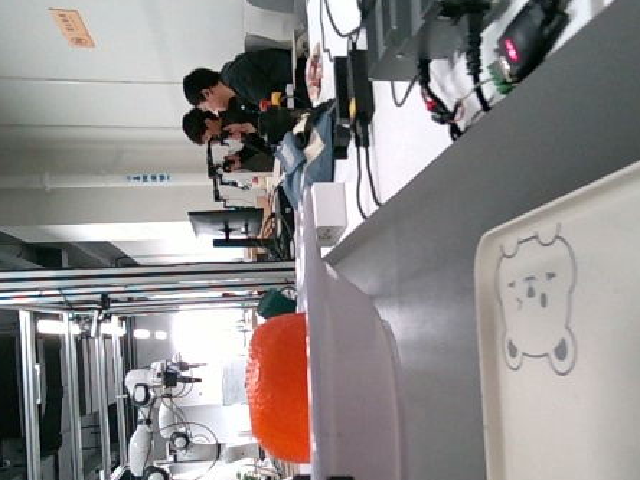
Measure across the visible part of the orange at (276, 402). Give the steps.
True size: about 6.0 cm
Opposite edges: (274, 316), (278, 459)
Size in pixels = sqrt((278 - 274)^2 + (459 - 316)^2) = 143 px
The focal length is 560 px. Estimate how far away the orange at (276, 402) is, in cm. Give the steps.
Distance from the camera = focal length * true size / size in pixels = 560 * 6.0 / 143 = 23.5 cm
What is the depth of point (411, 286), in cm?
69.6
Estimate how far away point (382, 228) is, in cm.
82.2
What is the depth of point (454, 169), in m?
0.541
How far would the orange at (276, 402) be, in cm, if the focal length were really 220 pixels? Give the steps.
Distance from the camera = focal length * true size / size in pixels = 220 * 6.0 / 143 = 9.2 cm
